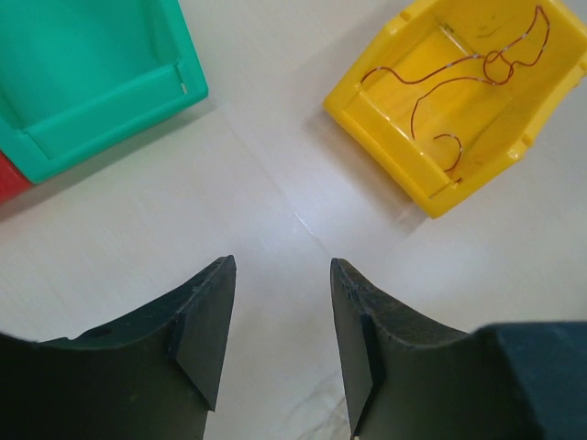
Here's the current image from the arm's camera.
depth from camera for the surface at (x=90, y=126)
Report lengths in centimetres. The surface at (x=90, y=126) sits about 20.9 centimetres away.
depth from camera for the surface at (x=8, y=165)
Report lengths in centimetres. The surface at (x=8, y=165) sits about 19.2 centimetres away.
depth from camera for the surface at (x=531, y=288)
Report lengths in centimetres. The surface at (x=531, y=288) sits about 29.9 centimetres away.
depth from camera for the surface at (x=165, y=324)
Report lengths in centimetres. The surface at (x=165, y=324) sits about 8.0 centimetres away.
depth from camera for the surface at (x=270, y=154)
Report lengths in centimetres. The surface at (x=270, y=154) sits about 27.2 centimetres away.
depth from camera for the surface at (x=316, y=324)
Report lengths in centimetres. The surface at (x=316, y=324) sits about 25.2 centimetres away.
